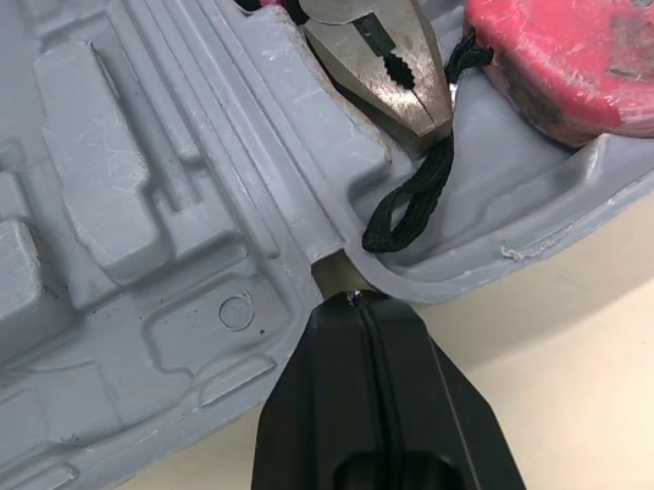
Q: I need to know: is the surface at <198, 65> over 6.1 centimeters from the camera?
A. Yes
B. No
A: A.
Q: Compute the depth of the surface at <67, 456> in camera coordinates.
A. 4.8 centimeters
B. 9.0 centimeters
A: B.
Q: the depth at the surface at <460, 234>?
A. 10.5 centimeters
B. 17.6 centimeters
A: A.
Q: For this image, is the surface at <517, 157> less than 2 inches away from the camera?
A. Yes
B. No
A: B.
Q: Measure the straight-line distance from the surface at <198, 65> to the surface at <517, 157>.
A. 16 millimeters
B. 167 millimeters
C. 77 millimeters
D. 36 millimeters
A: C.
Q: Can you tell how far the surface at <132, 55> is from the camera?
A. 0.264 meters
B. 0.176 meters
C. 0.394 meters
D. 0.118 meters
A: D.
